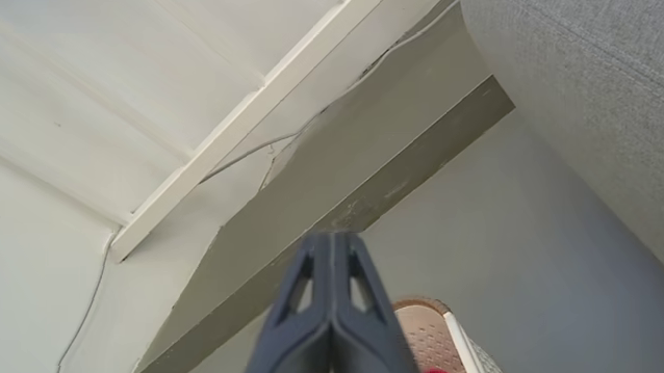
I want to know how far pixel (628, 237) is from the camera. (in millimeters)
It's 527 mm away.

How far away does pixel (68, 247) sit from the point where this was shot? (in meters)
It's roughly 0.937 m from the lens.

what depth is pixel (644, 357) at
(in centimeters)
Close to 45.3 cm.

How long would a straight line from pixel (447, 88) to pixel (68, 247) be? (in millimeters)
739 mm or so.

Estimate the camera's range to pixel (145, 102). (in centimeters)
It's 104.5 cm away.

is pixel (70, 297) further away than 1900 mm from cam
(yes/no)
no

